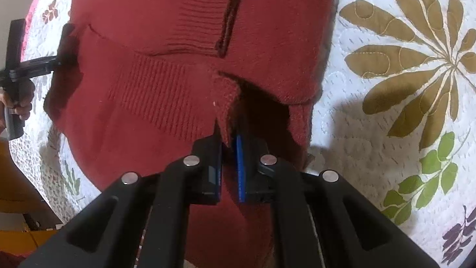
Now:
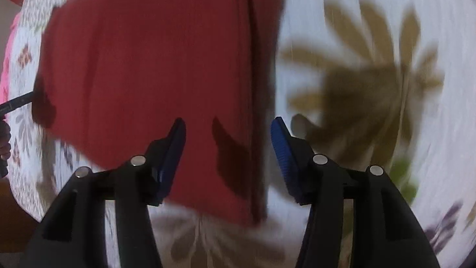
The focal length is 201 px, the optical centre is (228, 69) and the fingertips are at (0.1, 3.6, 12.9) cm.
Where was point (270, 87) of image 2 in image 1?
[331, 43]
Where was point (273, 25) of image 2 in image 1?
out of view
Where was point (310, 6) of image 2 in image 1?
out of view
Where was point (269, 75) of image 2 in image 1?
[330, 31]
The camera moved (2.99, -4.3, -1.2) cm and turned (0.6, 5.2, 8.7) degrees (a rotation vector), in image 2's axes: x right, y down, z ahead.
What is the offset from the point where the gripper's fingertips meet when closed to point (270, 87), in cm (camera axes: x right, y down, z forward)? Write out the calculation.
In image 1: (331, 43)
Lens distortion: too large to triangulate
Estimated depth ≈ 15.9 cm
Right of the camera = (x - centre x) × depth / focal length = (270 - 228) × 15.9 / 201 = 3.3 cm
Down from the camera = (y - centre y) × depth / focal length = (87 - 69) × 15.9 / 201 = 1.4 cm
From the fingertips = (right, down, depth) - fingertips = (3.3, 1.4, 15.9) - (0.1, 3.6, 12.9) = (3.2, -2.2, 3.0) cm
Would closing now pinch that exact spot? no
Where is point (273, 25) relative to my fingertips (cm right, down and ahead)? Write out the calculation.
In image 1: out of view, so can't triangulate
Estimated depth ≈ 15.6 cm
Right of the camera = (x - centre x) × depth / focal length = (273 - 228) × 15.6 / 201 = 3.5 cm
Down from the camera = (y - centre y) × depth / focal length = (25 - 69) × 15.6 / 201 = -3.4 cm
From the fingertips = (right, down, depth) - fingertips = (3.5, -3.4, 15.6) - (0.1, 3.6, 12.9) = (3.4, -7.0, 2.7) cm
Would closing now pinch that exact spot? no
